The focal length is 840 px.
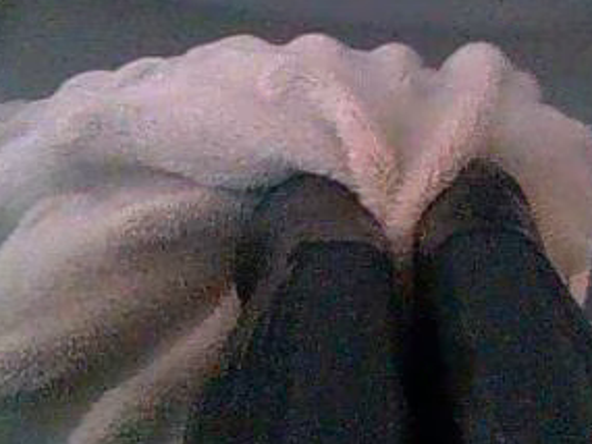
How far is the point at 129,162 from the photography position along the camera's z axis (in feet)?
0.356

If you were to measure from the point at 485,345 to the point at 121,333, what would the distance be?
4.8cm

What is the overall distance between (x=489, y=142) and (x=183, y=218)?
38 millimetres

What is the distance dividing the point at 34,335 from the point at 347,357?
0.044 m

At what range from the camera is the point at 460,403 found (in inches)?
2.51

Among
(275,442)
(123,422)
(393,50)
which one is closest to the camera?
(275,442)

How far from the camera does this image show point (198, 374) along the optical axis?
99 mm

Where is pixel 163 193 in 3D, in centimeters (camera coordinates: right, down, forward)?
(-1.6, -0.4, 10.5)

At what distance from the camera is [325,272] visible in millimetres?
72

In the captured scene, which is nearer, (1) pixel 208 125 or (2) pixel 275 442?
(2) pixel 275 442

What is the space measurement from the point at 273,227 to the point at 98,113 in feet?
0.126

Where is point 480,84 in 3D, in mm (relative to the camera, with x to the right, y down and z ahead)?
(23, -17, 103)

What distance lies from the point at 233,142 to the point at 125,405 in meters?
0.032

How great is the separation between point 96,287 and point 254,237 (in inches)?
0.90

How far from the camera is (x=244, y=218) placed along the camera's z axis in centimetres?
10.2

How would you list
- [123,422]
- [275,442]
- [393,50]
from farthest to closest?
1. [393,50]
2. [123,422]
3. [275,442]

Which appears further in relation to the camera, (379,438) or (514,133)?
(514,133)

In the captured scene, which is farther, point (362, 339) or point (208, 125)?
point (208, 125)

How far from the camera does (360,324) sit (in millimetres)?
67

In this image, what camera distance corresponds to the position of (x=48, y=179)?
4.45 inches

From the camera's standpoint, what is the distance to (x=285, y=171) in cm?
9.6

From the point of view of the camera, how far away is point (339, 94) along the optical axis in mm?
97

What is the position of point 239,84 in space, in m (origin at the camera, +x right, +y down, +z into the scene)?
(-0.007, -0.018, 0.107)
